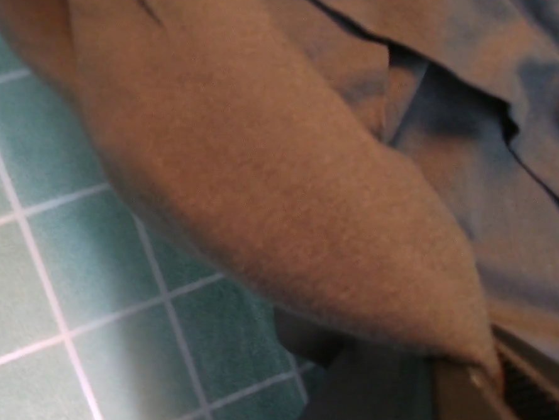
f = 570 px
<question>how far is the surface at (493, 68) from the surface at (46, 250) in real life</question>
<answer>198 mm</answer>
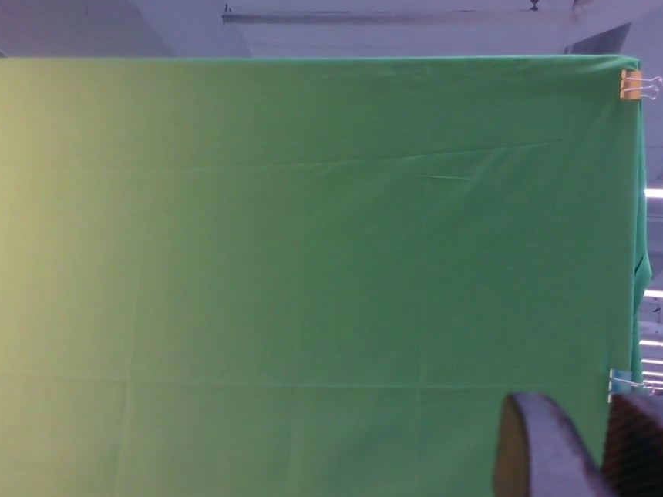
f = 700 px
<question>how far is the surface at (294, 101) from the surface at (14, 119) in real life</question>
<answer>379 mm</answer>
